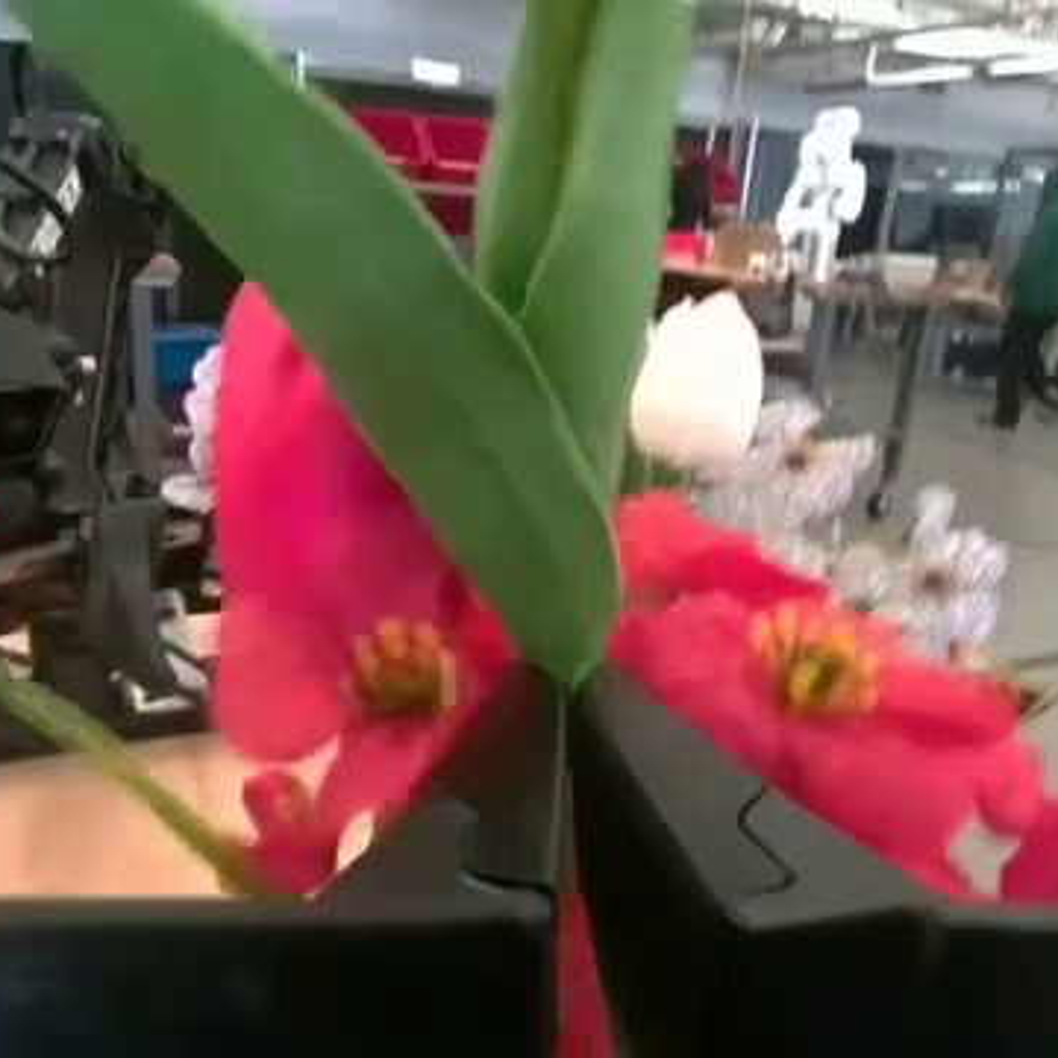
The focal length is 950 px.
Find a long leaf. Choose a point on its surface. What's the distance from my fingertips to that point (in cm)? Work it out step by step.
Where the fingertips would meet: at (576, 698), depth ≈ 10.9 cm
Long leaf: at (254, 151), depth ≈ 8.9 cm
Forward = object depth − fingertip depth = 8.9 − 10.9 = -2.0 cm
Right of the fingertips ≈ -3.2 cm
Down from the fingertips ≈ -5.5 cm
Straight-line distance = √(forward² + right² + down²) = √((-2.0)² + (-3.2)² + (-5.5)²) = 6.7 cm
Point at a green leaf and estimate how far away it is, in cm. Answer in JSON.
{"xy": [601, 265], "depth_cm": 10.3}
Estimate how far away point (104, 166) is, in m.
0.58
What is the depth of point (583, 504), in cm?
10.1
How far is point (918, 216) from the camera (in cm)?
501.1
